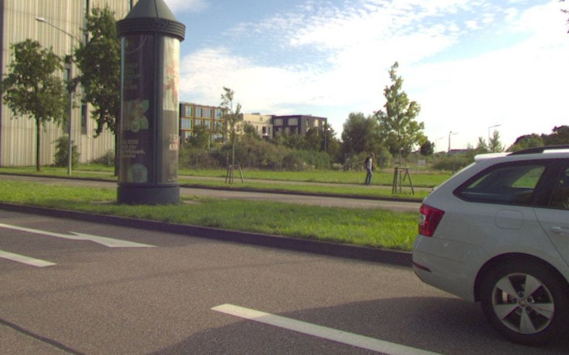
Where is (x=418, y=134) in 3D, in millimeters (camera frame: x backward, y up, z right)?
(-24390, 1698, 5340)

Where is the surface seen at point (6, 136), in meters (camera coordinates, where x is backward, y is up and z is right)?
(-60.45, 4.14, -29.16)

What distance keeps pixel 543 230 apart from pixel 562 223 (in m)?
0.13

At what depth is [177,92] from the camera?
14.4 m

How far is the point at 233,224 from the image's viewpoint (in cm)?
998

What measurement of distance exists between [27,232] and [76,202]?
162 inches

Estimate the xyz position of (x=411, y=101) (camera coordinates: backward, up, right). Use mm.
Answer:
(-24466, 2995, 5085)

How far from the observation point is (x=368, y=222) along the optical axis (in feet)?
34.2

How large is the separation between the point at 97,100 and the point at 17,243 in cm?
2979

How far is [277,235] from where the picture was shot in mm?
9029

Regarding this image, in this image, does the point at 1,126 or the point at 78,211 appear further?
the point at 1,126

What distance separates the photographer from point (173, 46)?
46.4 ft

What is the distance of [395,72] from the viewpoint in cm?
2468

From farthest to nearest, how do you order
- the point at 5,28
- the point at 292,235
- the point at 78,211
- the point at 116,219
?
1. the point at 5,28
2. the point at 78,211
3. the point at 116,219
4. the point at 292,235

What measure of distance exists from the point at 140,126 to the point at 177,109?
44.4 inches

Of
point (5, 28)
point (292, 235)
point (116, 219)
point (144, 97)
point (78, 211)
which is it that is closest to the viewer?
point (292, 235)

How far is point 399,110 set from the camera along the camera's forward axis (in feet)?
79.3

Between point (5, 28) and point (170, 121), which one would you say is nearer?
point (170, 121)

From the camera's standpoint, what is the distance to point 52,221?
12270 millimetres

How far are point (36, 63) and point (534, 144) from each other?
42.2m

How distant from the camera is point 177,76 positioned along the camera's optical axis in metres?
14.4

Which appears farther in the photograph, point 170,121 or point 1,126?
point 1,126

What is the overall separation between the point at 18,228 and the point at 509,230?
919cm
